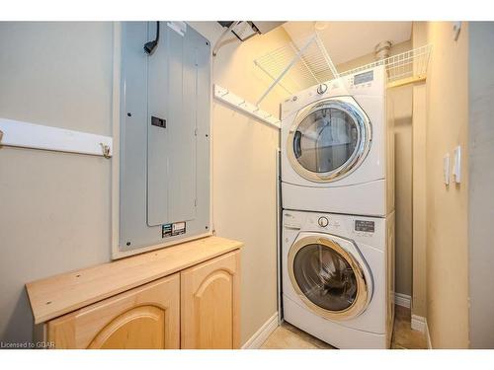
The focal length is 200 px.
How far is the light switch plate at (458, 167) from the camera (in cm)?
67.4
